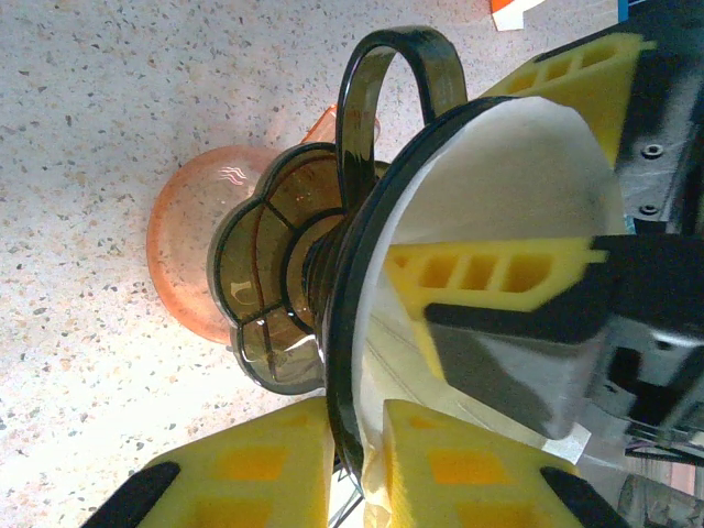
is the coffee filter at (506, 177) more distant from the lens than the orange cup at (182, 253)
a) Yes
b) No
b)

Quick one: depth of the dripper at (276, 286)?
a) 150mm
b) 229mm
a)

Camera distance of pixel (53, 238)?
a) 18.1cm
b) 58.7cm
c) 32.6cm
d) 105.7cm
a)

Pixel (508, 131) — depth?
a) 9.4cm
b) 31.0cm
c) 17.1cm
a)

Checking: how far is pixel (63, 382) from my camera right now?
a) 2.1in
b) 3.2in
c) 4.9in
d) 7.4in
d)

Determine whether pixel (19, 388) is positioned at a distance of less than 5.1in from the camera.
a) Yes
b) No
b)

